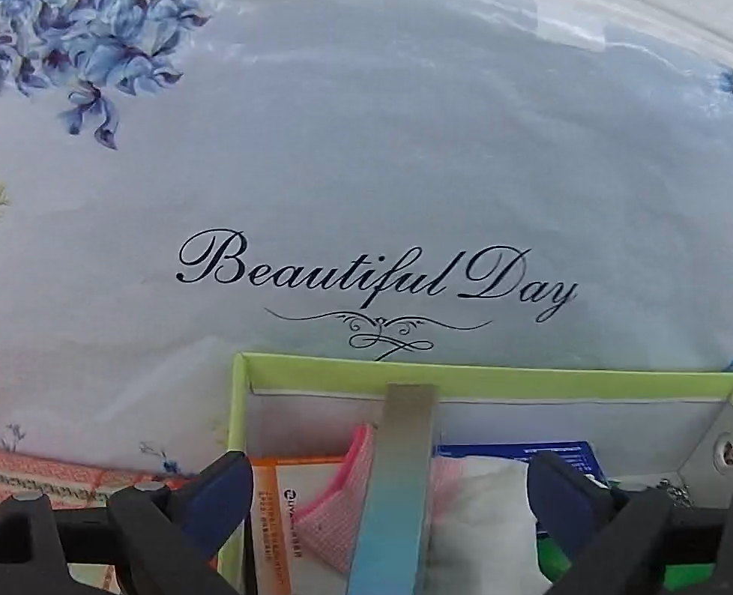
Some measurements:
the lime-green box at (483, 375) depth from viewpoint: 24.6 centimetres
the point at (531, 409) camera depth: 26.0 centimetres
depth separation the point at (273, 19) to the point at (491, 161): 3.3 centimetres
est. distance the lime-green box at (483, 375) to the tall gradient carton at (394, 506): 8.3 centimetres
